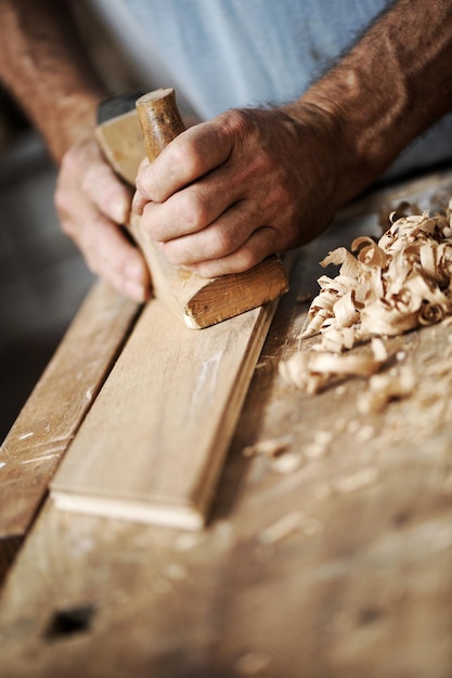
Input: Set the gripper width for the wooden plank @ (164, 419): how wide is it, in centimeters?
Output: 8.1 cm.
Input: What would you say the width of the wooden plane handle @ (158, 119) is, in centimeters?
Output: 2.8 cm.
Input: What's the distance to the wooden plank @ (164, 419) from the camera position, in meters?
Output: 0.603 m.
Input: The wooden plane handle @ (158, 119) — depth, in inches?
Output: 26.4 in.
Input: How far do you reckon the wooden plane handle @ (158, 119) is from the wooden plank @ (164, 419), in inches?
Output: 7.8 in.
